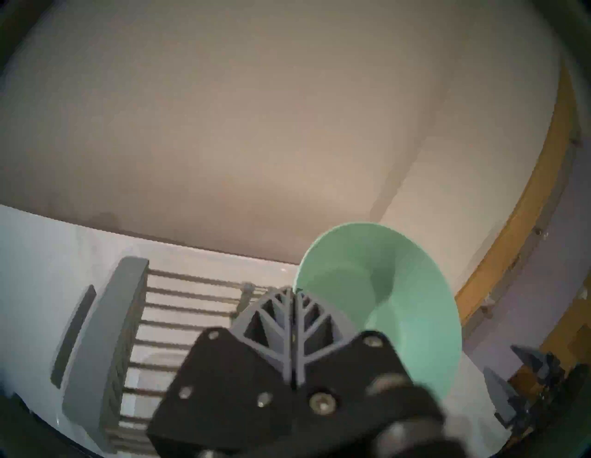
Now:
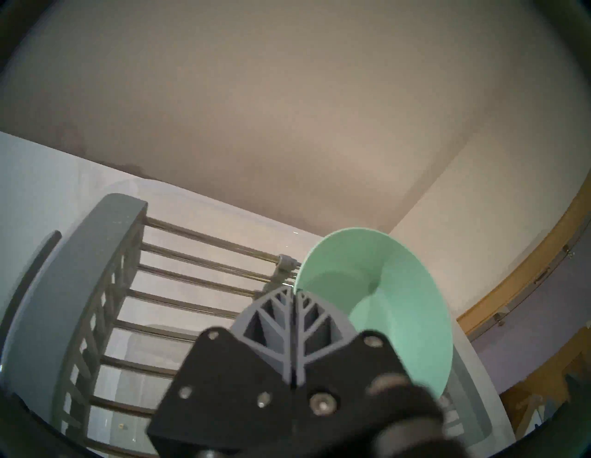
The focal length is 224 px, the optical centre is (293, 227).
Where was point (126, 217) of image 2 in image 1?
[137, 270]
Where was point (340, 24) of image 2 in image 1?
[283, 82]
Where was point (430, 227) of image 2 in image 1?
hidden
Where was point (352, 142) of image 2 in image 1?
[311, 177]
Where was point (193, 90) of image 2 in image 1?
[167, 154]
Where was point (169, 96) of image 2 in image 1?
[147, 162]
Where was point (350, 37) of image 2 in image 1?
[293, 91]
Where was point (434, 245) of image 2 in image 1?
hidden
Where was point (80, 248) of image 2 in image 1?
[114, 291]
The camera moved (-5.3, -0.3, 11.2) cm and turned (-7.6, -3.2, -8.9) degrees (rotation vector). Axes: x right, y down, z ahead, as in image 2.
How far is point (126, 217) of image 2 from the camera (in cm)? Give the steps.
Same point in image 1: (137, 270)
Lens distortion: too large to triangulate
Depth by eye ≈ 16.0 cm
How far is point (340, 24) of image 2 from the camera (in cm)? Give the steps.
Same point in image 1: (283, 82)
Lens distortion: too large to triangulate
Depth by eye ≈ 61.8 cm
